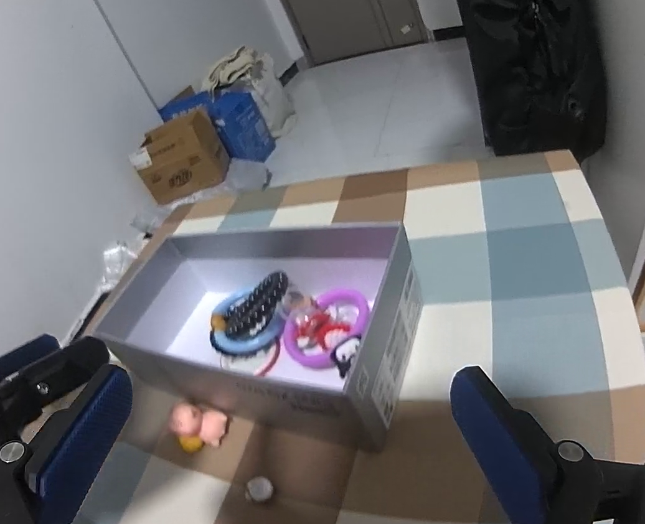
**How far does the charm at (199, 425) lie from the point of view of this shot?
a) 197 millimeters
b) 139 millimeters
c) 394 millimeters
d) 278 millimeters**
a

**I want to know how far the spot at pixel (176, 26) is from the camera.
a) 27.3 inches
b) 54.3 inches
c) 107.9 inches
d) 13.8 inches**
b

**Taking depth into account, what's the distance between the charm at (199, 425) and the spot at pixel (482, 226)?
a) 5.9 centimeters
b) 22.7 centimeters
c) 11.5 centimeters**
b

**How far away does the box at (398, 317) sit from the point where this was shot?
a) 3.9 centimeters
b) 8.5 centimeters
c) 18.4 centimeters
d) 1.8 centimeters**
c

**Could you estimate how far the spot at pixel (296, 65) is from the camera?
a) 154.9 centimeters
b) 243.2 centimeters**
b

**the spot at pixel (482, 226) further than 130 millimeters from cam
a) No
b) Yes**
b

